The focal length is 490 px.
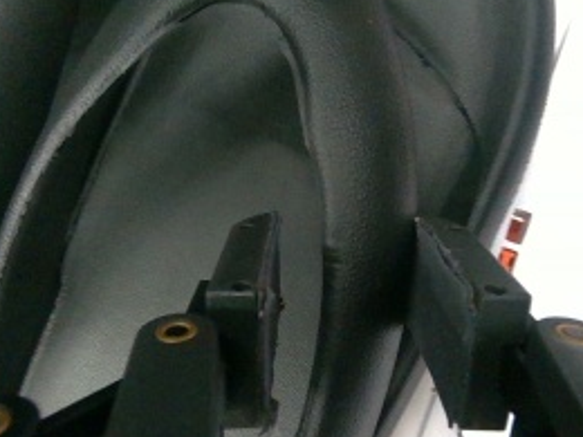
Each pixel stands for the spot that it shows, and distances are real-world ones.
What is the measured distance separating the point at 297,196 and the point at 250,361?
10.2 cm

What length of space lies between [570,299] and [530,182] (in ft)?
0.25

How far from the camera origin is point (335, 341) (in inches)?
3.74

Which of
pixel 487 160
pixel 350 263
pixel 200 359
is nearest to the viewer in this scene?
pixel 200 359

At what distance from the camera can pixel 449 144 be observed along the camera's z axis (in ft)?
0.56

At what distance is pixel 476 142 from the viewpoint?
170 millimetres

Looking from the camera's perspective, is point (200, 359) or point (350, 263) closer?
point (200, 359)

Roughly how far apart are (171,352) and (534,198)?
0.29 metres

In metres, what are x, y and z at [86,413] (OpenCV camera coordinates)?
(-0.026, 0.025, 0.062)

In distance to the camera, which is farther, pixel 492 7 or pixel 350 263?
pixel 492 7

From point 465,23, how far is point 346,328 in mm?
139

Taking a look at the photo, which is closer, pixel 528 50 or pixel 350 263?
pixel 350 263

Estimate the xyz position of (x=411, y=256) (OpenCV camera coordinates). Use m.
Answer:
(0.026, 0.008, 0.104)

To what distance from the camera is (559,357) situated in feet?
0.21

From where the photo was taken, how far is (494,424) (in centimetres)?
7.6

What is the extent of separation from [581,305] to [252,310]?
28.4 cm

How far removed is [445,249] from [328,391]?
0.04m

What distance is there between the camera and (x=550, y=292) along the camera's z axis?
293mm

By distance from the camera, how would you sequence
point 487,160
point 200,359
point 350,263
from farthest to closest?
1. point 487,160
2. point 350,263
3. point 200,359

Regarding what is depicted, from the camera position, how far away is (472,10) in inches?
7.22

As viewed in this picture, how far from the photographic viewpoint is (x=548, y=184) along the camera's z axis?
0.987 ft

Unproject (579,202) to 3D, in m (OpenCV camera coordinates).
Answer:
(0.178, -0.010, 0.297)

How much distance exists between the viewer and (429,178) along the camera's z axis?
6.61 inches
